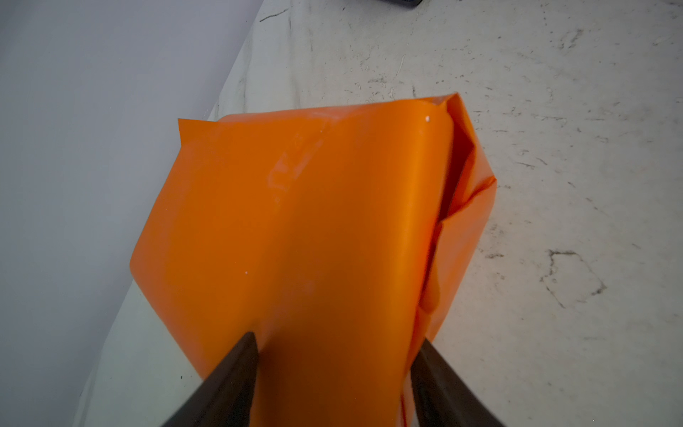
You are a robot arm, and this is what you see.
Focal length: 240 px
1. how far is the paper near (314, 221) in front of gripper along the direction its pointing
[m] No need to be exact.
0.02 m.
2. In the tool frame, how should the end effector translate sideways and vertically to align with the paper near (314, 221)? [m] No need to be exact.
Left: 0.01 m, then up: 0.04 m.
